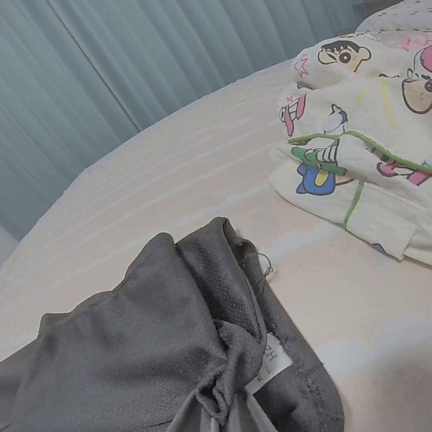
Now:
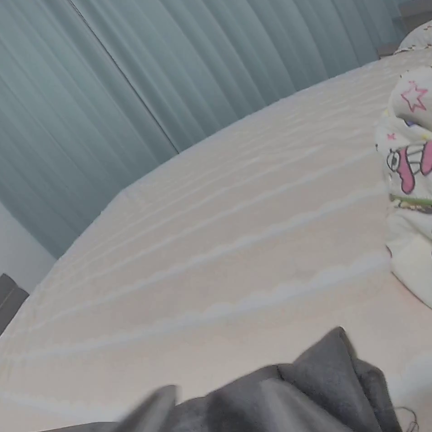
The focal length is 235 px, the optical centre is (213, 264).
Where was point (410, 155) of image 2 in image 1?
[290, 107]
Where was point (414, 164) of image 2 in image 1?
[292, 113]
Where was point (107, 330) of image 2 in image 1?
[69, 269]
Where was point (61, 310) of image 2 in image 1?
[29, 271]
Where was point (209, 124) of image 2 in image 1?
[171, 105]
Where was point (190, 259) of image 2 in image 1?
[137, 207]
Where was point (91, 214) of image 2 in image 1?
[55, 197]
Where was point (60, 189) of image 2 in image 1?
[23, 173]
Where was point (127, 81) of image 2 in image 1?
[91, 63]
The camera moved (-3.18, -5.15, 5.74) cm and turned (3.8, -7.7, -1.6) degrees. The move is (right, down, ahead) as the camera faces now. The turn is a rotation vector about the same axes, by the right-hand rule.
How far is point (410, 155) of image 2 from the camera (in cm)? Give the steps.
In image 1: (290, 107)
Lens distortion: too large to triangulate
Depth by eye ≈ 11.4 cm
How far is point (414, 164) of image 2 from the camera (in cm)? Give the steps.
In image 1: (292, 113)
Lens distortion: too large to triangulate
Depth by eye ≈ 11.2 cm
